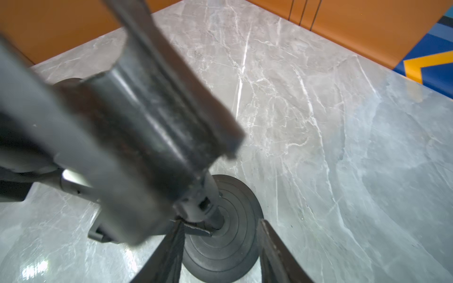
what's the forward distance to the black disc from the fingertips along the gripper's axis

Roughly 0.038 meters ahead of the tips.

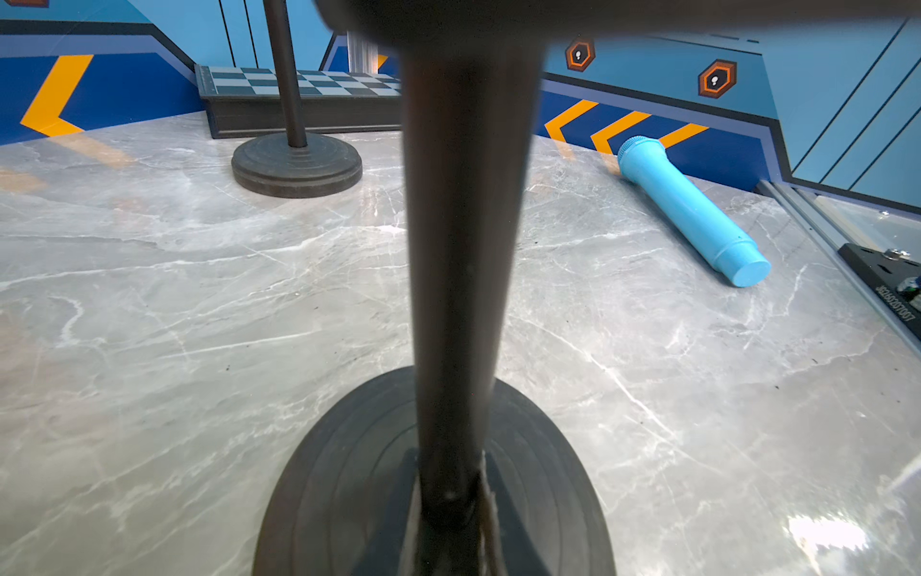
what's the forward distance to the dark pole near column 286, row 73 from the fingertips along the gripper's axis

Roughly 0.248 meters ahead of the tips.

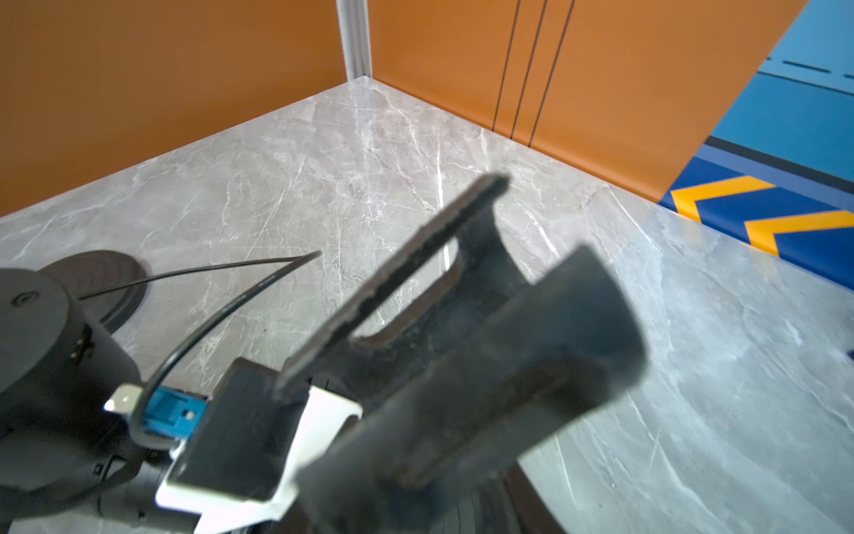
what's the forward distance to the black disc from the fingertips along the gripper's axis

Roughly 0.188 meters ahead of the tips.

